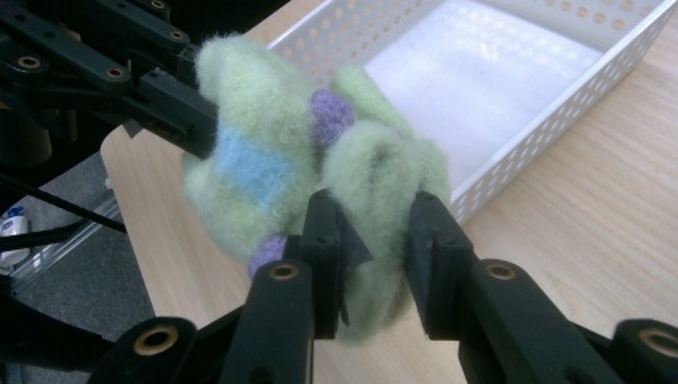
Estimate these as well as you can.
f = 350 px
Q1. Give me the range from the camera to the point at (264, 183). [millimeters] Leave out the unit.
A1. 90

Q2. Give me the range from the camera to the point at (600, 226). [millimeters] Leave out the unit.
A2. 234

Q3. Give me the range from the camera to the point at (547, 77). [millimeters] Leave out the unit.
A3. 301

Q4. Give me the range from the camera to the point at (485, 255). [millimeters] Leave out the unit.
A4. 245

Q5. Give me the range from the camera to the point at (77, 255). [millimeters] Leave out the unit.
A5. 1203

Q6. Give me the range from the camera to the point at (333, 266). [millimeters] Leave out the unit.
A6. 72

